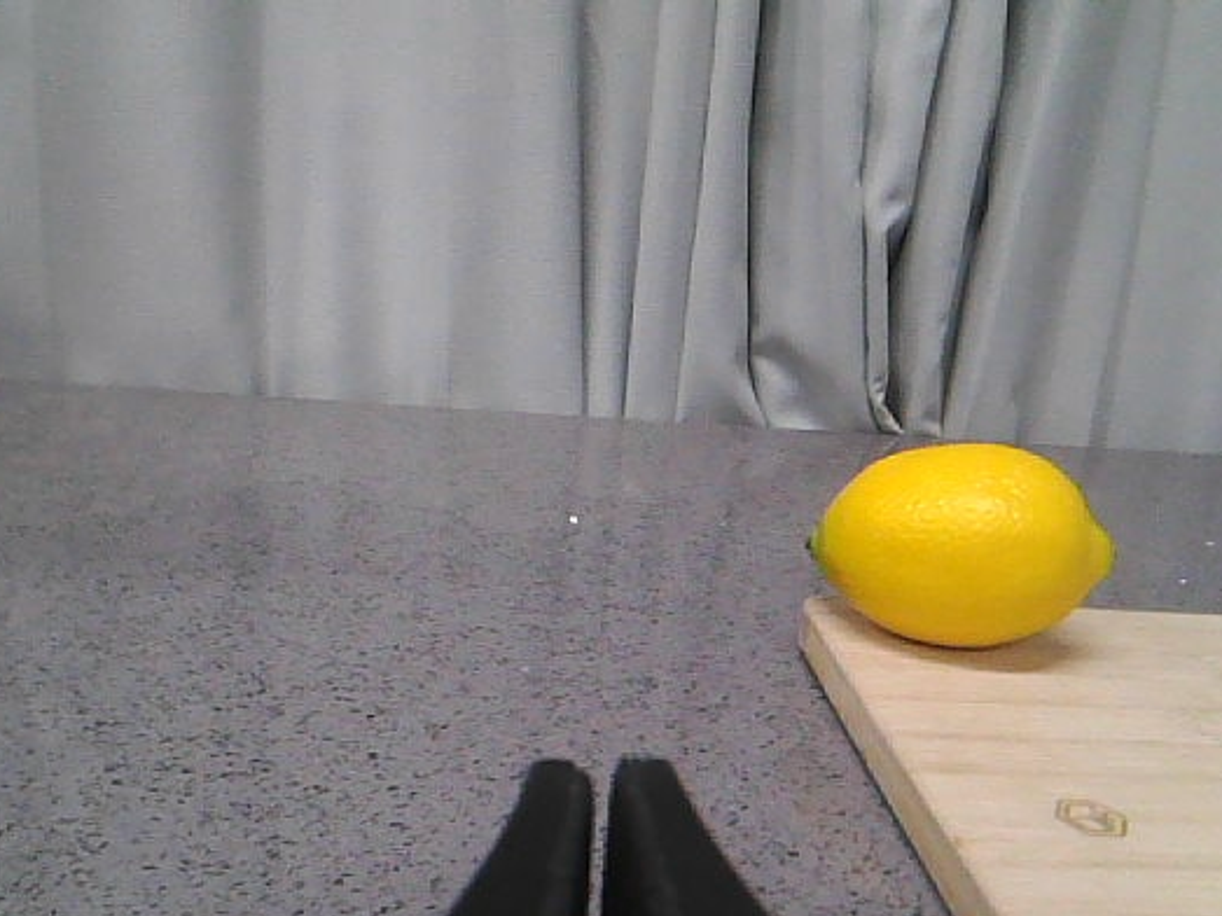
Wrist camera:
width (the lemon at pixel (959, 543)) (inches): 2.9
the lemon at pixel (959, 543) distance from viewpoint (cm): 34.7
